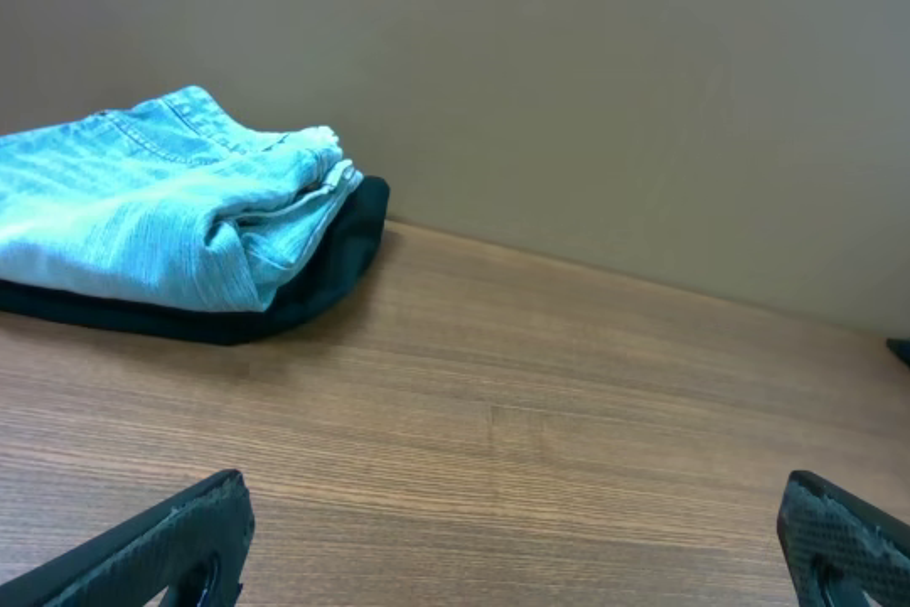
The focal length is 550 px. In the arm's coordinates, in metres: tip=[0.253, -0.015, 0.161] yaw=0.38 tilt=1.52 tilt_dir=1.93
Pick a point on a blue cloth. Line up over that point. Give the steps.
Blue cloth: pixel (154, 204)
Spot straight below the gripper: below the picture
Error right in the picture: about -0.185 m
Error up in the picture: about 0.221 m
Picture right, in the arm's axes = (cos(yaw), sin(yaw)) = (cos(0.38), sin(0.38)) = (0.929, 0.371)
Picture up, in the arm's axes = (-sin(yaw), cos(yaw)) = (-0.371, 0.929)
Move = error right * picture right + error up * picture up = -0.185 * (0.929, 0.371) + 0.221 * (-0.371, 0.929) = (-0.254, 0.137) m
Goal = tip + move = (0.253, -0.015) + (-0.254, 0.137) = (-0.001, 0.122) m
Length of the move = sqrt((-0.254)^2 + 0.137^2) = 0.289 m
Lined up before the move (within 0.02 m)? 0.289 >= 0.02, so no
